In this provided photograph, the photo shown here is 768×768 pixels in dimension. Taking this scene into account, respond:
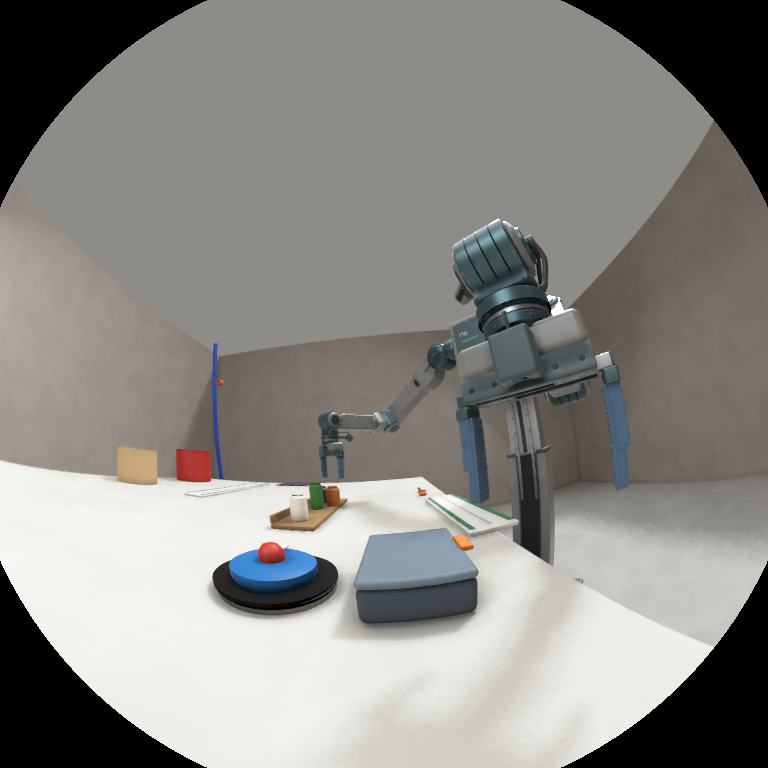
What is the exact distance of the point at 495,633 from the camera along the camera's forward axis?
139 millimetres

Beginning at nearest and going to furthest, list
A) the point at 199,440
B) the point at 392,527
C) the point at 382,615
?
the point at 382,615
the point at 392,527
the point at 199,440

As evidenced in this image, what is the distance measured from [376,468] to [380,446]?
0.327 m

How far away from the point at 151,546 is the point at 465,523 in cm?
68.5

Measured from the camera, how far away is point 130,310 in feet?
6.491

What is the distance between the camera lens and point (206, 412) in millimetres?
3630

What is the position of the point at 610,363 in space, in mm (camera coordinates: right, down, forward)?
(155, -14, 125)

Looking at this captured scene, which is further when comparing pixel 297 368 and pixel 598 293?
pixel 297 368

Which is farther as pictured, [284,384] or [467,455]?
[284,384]

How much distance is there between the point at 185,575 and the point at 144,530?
299mm

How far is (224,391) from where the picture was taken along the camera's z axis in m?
3.950

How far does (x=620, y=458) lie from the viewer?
112 mm

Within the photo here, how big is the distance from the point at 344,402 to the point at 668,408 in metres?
4.434

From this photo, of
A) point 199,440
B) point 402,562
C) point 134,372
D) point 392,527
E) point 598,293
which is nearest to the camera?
point 402,562

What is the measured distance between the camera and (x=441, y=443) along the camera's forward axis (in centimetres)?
358.5

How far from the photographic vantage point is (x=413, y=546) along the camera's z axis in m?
0.296

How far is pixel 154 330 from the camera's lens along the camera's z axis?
246.3 centimetres

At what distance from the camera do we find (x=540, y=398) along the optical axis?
12.119 ft

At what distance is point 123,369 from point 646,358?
6315 millimetres

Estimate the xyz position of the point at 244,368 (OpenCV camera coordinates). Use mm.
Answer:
(-2473, -275, 4053)

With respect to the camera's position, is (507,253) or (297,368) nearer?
(507,253)

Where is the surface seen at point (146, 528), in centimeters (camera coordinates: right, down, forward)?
(-58.7, 35.7, 35.8)

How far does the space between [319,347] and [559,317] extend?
415.4 centimetres
